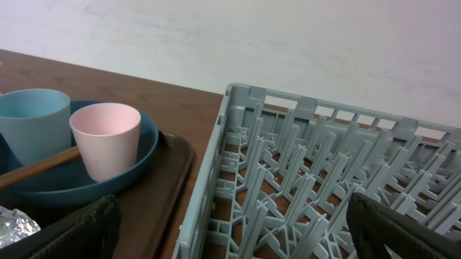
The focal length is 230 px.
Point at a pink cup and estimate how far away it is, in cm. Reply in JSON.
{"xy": [106, 137], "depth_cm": 24.4}
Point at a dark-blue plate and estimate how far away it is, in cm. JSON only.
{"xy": [148, 140], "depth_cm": 33.4}
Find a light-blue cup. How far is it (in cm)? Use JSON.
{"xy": [32, 123], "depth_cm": 24.9}
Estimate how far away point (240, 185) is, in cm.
32.5
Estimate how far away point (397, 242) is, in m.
0.07
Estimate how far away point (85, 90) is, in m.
0.51
